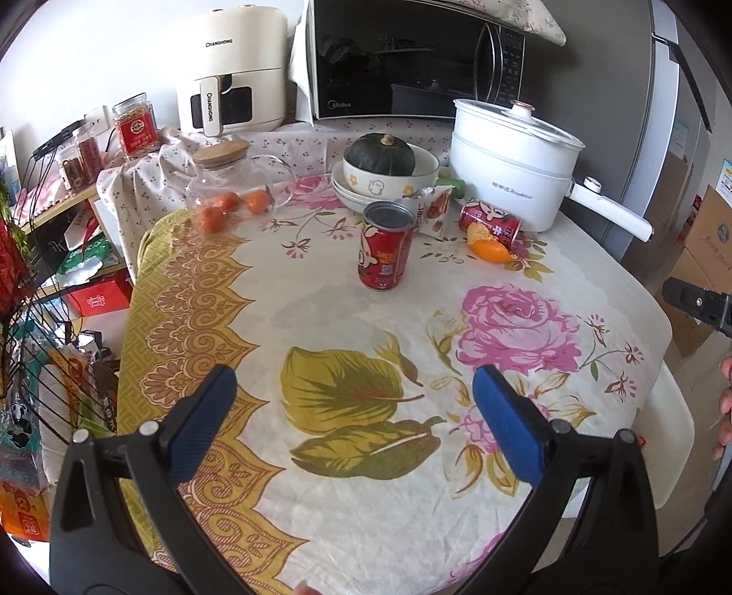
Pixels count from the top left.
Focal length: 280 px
In this picture, how far from the camera is the microwave seen at (x=407, y=69), in mm? Roughly is fine. -> 388 millimetres.
Where in the image can you see an air fryer? -> (x=230, y=91)
